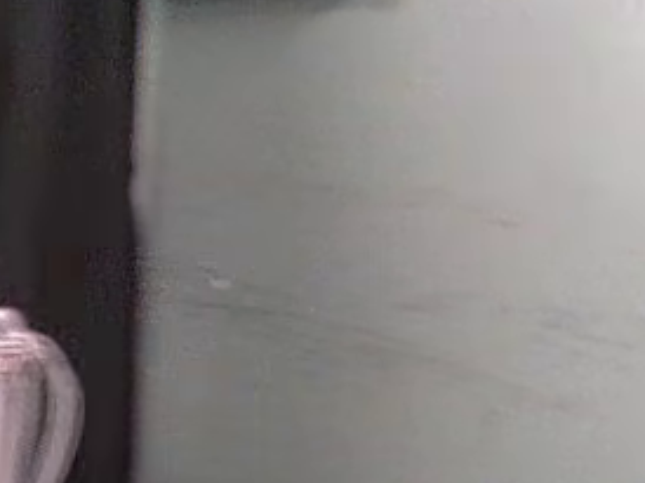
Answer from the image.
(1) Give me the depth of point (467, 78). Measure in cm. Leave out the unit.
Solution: 81.0
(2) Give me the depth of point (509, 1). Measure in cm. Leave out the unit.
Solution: 79.0
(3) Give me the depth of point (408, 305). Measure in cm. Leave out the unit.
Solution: 84.2
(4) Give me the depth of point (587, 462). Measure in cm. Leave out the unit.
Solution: 75.8
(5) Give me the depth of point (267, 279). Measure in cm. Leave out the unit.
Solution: 92.8
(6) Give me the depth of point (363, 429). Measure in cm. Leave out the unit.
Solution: 86.7
